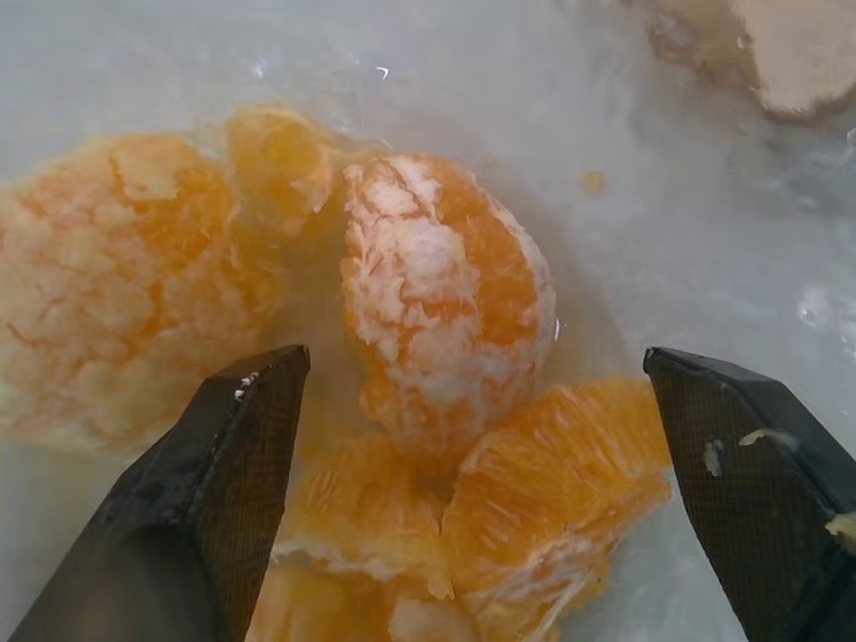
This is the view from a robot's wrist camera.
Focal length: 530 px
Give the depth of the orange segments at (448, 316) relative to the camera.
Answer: 8.8 centimetres
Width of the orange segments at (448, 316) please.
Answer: 3.8 centimetres
